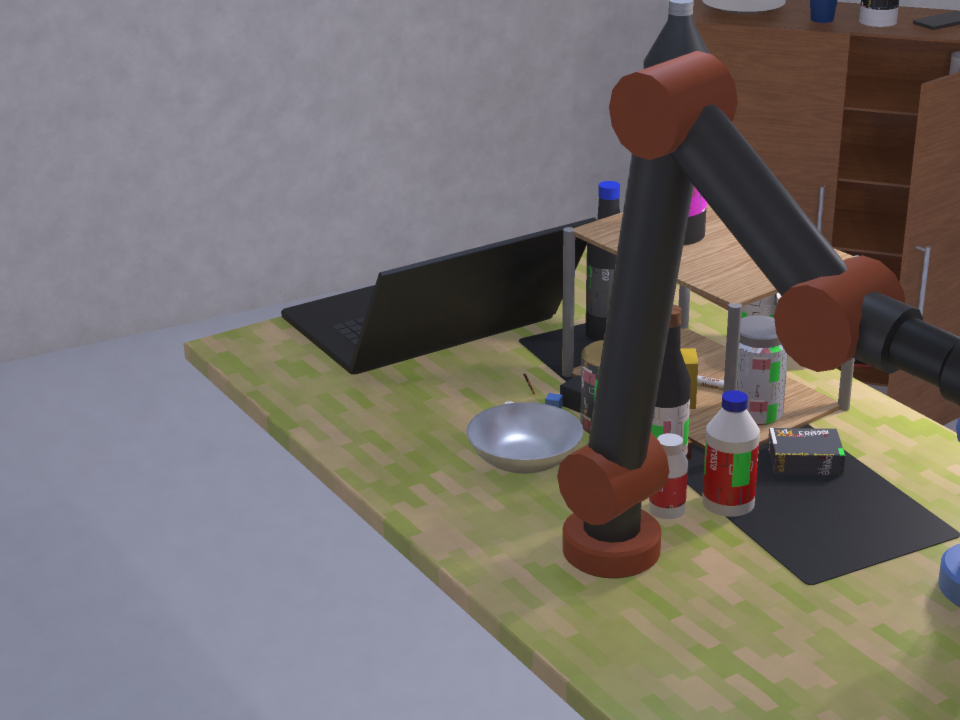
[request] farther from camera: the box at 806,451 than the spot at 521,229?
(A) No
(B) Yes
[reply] A
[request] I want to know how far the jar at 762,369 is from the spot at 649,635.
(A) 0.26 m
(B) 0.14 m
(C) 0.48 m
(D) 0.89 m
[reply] C
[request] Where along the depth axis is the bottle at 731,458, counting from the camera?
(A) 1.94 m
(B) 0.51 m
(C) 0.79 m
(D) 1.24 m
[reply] A
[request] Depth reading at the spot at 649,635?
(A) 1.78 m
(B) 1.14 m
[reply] A
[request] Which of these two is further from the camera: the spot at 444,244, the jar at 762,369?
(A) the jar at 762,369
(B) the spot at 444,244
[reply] B
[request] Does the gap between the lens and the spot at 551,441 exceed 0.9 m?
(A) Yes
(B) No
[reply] A
